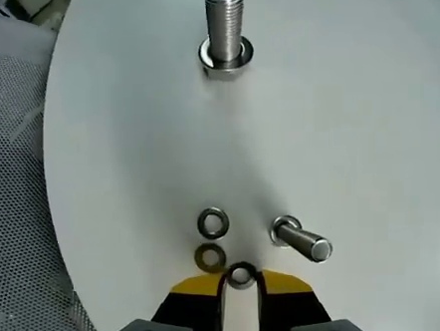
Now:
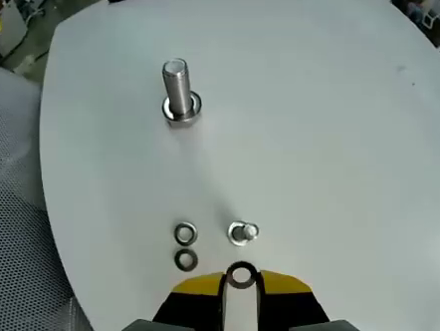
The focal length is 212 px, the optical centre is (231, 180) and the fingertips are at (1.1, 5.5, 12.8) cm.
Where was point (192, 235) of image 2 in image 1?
[222, 226]
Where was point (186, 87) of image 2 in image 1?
[236, 22]
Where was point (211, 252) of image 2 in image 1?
[241, 249]
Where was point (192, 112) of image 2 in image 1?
[240, 60]
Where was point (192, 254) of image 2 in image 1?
[219, 251]
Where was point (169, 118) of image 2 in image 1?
[207, 65]
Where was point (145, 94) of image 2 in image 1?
[179, 42]
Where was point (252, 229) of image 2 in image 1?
[294, 225]
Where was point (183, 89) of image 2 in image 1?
[232, 24]
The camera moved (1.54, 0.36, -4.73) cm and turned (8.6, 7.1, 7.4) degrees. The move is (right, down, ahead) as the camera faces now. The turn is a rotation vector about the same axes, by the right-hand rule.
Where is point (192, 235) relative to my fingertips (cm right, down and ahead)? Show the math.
Same point in image 1: (222, 226)
Lens distortion: small
Without the rotation = (222, 226) rotated by (-8.6, -7.1, -7.4) degrees = (203, 264)
Disparity in y = 264 - 235 = 29 px
Pixels from centre = 264 - 180 = 84 px
Depth = (focal length * move down - pixels from centre * move ahead) / disparity = (212 * 0.36 - 84 * (-4.73)) / 29 = (76.32 - (-397.32)) / 29 = 473.64 / 29 = 16.3 cm
Right of the camera ≈ -3.1 cm
Down from the camera ≈ 4.4 cm
From the fingertips = (right, down, depth) - fingertips = (-3.1, 4.4, 16.3) - (1.1, 5.5, 12.8) = (-4.2, -1.1, 3.5) cm
Between the fingers? no
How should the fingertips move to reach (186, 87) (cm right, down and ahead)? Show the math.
Same point in image 1: (236, 22)
Lens distortion: too large to triangulate
Estimated depth ≈ 15.1 cm
Right of the camera ≈ -3.5 cm
Down from the camera ≈ -7.3 cm
From the fingertips = (right, down, depth) - fingertips = (-3.5, -7.3, 15.1) - (1.1, 5.5, 12.8) = (-4.6, -12.8, 2.3) cm
Between the fingers? no
